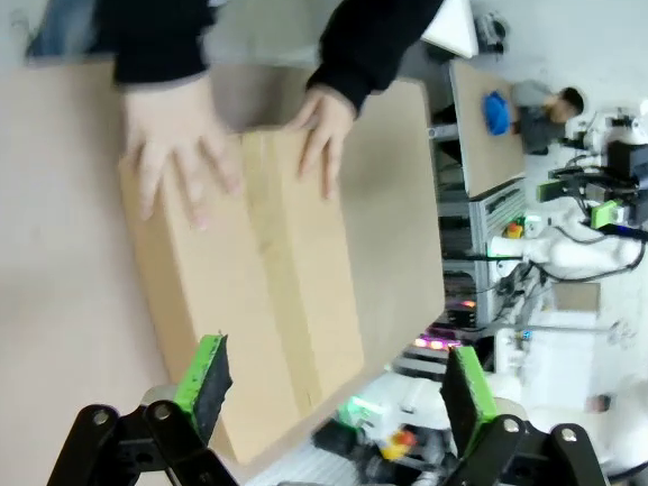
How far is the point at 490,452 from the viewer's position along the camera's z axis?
8.3 cm

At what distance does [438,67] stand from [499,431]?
131.65 inches

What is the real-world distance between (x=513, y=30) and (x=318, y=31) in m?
1.746

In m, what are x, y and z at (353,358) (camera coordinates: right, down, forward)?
(0.042, 0.165, 0.566)

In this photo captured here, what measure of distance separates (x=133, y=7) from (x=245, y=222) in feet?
0.800

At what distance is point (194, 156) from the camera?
357 millimetres

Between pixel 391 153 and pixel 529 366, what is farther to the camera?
pixel 529 366

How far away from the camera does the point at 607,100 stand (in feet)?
7.700

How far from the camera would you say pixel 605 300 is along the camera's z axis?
2714mm

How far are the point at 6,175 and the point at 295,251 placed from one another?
0.337m

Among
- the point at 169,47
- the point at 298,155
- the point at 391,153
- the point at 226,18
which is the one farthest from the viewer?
the point at 226,18

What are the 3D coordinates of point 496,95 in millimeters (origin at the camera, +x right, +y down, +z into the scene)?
(837, -713, 1767)

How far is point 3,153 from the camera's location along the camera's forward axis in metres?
0.308

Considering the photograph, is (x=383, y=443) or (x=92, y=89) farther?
(x=383, y=443)

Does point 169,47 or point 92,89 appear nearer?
point 169,47

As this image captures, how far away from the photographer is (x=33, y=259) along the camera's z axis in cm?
33.9

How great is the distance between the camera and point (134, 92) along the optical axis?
310 mm

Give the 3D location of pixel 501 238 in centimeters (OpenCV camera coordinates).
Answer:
(82.8, -2.3, 178.1)

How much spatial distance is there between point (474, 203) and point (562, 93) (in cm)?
115.9

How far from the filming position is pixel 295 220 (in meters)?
0.481

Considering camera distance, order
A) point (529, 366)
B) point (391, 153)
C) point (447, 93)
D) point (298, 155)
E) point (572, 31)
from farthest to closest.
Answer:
point (447, 93) → point (572, 31) → point (529, 366) → point (391, 153) → point (298, 155)

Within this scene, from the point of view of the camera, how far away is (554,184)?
44.0cm

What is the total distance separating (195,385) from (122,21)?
316 millimetres
